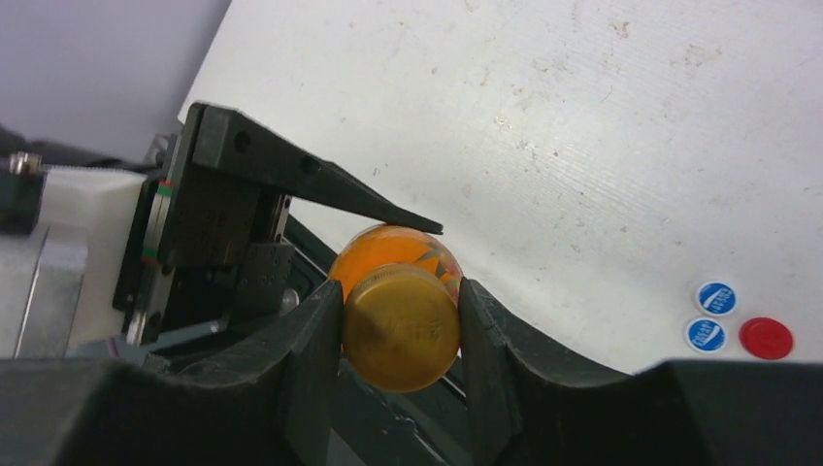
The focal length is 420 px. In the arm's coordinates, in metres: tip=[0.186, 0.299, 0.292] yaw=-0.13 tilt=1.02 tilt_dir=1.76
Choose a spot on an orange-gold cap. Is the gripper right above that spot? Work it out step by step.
Orange-gold cap: pixel (400, 340)
Going straight down, the gripper lands at: (399, 283)
Error right in the image ≈ 0.009 m
Error up in the image ≈ -0.016 m
Image right, in the arm's axes = (cos(yaw), sin(yaw)) = (cos(-0.13), sin(-0.13)) = (0.992, -0.130)
Image up, in the arm's axes = (-sin(yaw), cos(yaw)) = (0.130, 0.992)
Move = error right · image right + error up · image up = 0.009 · (0.992, -0.130) + (-0.016) · (0.130, 0.992) = (0.007, -0.017) m
Goal = tip + move = (0.186, 0.299) + (0.007, -0.017) = (0.193, 0.282) m
Length of the move = √(0.007² + (-0.017)²) = 0.018 m
Lined up (within 0.02 m)? 0.018 < 0.02, so yes
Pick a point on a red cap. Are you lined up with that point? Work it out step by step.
Red cap: pixel (765, 338)
Going straight down, the gripper lands at: (399, 283)
Error right in the image ≈ 0.170 m
Error up in the image ≈ -0.051 m
Image right, in the arm's axes = (cos(yaw), sin(yaw)) = (cos(-0.13), sin(-0.13)) = (0.992, -0.130)
Image up, in the arm's axes = (-sin(yaw), cos(yaw)) = (0.130, 0.992)
Move = error right · image right + error up · image up = 0.170 · (0.992, -0.130) + (-0.051) · (0.130, 0.992) = (0.162, -0.073) m
Goal = tip + move = (0.186, 0.299) + (0.162, -0.073) = (0.348, 0.226) m
Length of the move = √(0.162² + (-0.073)²) = 0.178 m
Lined up (within 0.02 m)? 0.178 ≥ 0.02, so no
